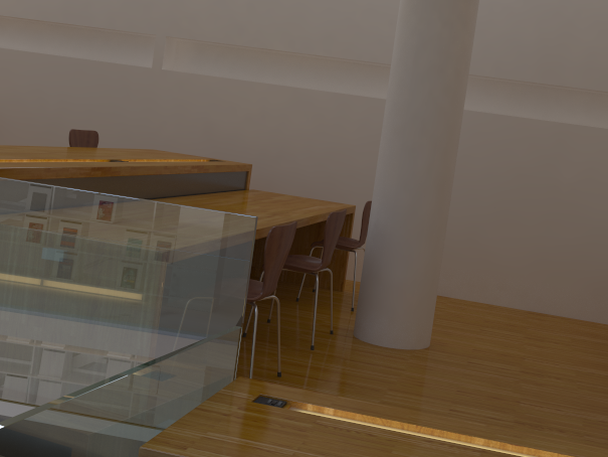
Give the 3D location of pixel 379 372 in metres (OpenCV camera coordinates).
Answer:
(0.36, 0.68, 4.23)

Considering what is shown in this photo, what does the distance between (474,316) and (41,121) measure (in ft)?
12.5

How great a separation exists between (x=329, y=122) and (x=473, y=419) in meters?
3.43

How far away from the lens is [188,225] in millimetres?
3082

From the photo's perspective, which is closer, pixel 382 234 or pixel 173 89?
pixel 382 234

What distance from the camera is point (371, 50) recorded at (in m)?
6.57

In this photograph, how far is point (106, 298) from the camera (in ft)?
10.4

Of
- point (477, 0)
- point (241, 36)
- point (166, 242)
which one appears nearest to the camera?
point (166, 242)

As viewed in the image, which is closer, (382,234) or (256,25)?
(382,234)

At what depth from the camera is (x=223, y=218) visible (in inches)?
120

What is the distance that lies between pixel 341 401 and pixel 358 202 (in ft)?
12.5

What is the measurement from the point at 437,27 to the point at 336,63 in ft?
7.74

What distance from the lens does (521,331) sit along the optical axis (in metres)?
5.62

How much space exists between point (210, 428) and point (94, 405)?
405mm

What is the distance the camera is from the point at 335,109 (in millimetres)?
6678

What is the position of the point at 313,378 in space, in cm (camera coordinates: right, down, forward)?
(4, 66, 400)

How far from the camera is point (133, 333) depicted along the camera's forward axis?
315cm

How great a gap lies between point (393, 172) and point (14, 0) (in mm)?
4133

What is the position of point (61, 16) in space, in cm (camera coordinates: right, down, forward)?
(-193, -169, 721)

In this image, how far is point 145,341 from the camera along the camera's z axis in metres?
3.15

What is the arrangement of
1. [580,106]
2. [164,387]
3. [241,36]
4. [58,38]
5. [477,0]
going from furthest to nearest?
1. [58,38]
2. [241,36]
3. [580,106]
4. [477,0]
5. [164,387]

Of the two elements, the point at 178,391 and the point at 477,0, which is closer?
the point at 178,391

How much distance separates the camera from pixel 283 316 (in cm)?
520
